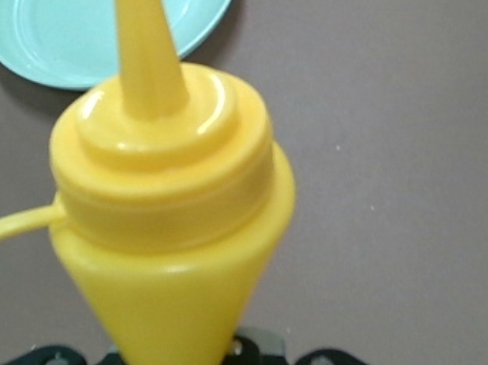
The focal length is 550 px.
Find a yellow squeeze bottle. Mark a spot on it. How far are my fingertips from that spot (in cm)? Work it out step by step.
Where the fingertips would meet: pixel (209, 307), depth: about 16.4 cm
Yellow squeeze bottle: pixel (171, 168), depth: about 8.8 cm
Forward = object depth - fingertip depth = 8.8 - 16.4 = -7.6 cm
Right of the fingertips: about -0.1 cm
Down from the fingertips: about -5.0 cm
Straight-line distance = sqrt(forward^2 + right^2 + down^2) = sqrt((-7.6)^2 + (-0.1)^2 + (-5.0)^2) = 9.1 cm
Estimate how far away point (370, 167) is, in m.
0.335
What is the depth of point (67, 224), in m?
0.095
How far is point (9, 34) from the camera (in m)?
0.402
